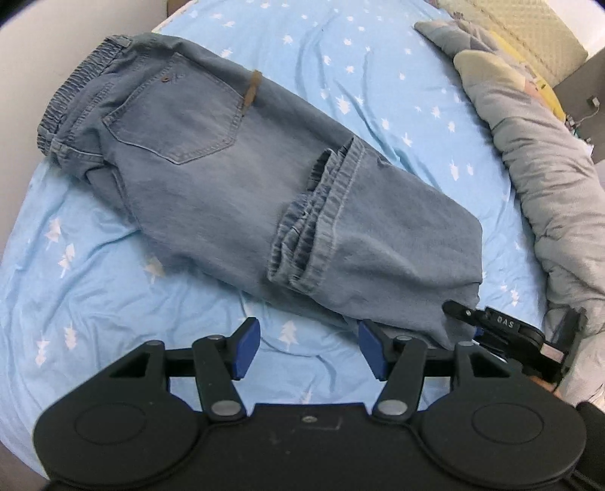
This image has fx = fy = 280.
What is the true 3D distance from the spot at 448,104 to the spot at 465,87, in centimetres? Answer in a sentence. A straight line from the spot at 448,104 to the spot at 465,87 would be 13.0 cm long.
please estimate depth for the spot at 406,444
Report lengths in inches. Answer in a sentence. The spot at 406,444 lies at roughly 1.8 in from the camera.
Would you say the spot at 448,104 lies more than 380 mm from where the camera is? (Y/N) Y
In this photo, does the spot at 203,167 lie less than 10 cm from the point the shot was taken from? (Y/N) N
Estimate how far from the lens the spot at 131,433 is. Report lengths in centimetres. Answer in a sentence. The estimated depth of the spot at 131,433 from the camera is 4.3 cm.
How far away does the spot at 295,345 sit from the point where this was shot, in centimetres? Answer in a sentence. The z-distance from the camera to the spot at 295,345 is 30.4 cm.
